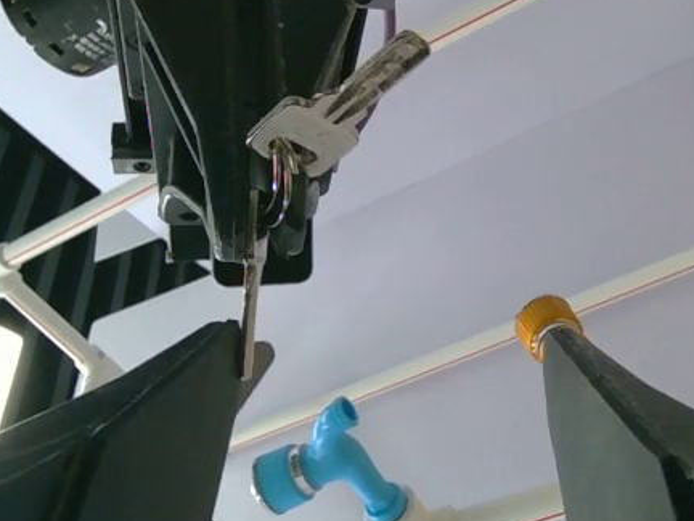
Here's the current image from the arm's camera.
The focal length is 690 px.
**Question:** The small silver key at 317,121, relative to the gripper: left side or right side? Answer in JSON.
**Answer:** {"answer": "left"}

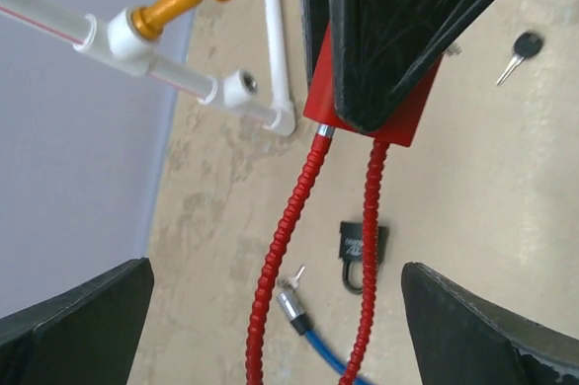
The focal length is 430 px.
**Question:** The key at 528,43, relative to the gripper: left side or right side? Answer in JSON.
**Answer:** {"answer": "right"}

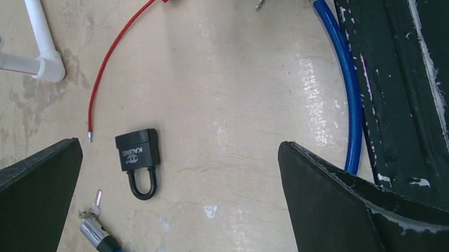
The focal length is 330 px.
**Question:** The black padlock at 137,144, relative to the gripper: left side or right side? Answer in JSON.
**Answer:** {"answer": "left"}

